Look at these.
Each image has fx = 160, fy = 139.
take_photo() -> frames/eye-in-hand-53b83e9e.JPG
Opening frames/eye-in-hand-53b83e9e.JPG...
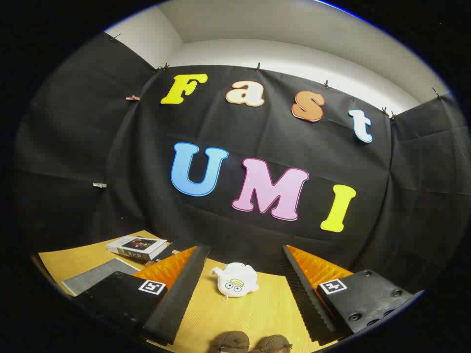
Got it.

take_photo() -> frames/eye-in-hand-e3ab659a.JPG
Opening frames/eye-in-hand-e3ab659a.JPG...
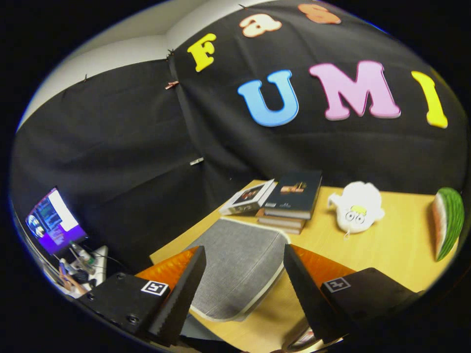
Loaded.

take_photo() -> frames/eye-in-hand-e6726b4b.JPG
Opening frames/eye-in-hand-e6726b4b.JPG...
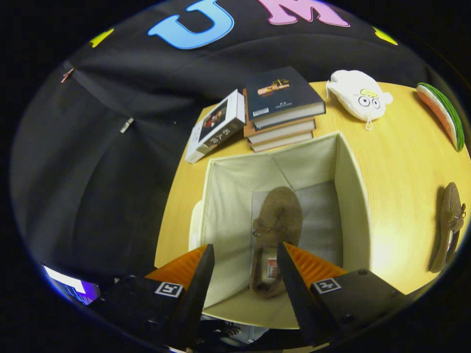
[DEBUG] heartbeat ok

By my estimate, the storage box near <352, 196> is one hundred sixty-one millimetres from the camera.
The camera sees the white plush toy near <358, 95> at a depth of two hundred fifty millimetres.
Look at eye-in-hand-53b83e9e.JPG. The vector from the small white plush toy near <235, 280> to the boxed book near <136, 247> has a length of four hundred forty-one millimetres.
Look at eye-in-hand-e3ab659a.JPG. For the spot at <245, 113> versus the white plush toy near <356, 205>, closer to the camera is the white plush toy near <356, 205>.
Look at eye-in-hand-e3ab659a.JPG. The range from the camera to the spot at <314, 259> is one hundred one millimetres.
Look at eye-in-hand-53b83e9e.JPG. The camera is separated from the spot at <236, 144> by eight hundred ninety-five millimetres.
